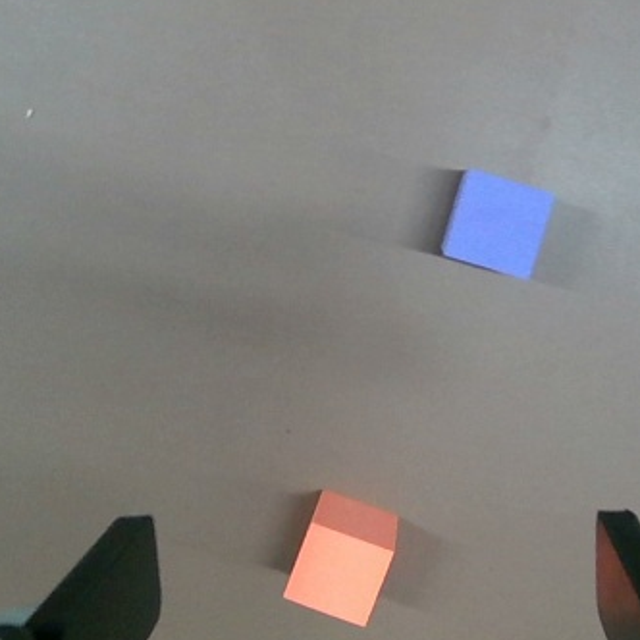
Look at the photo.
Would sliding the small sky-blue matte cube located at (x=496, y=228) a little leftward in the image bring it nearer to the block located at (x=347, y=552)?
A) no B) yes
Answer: B
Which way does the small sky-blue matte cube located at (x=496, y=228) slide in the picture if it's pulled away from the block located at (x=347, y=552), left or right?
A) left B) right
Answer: B
